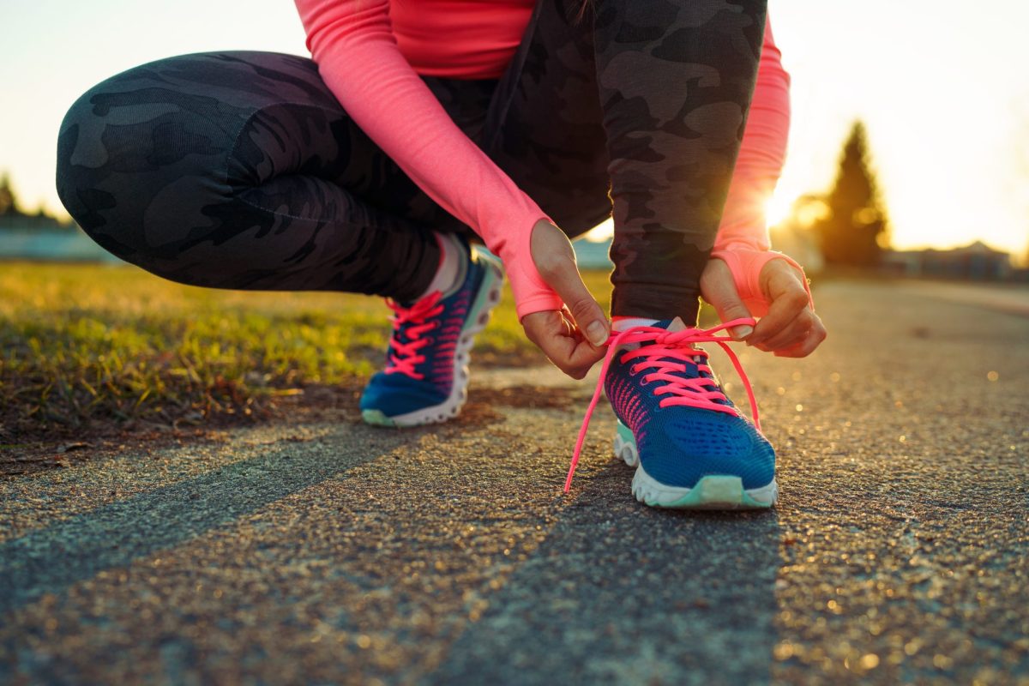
Input: Range to the blue running shoe near (682,421), in inches?
Output: 27.9 inches.
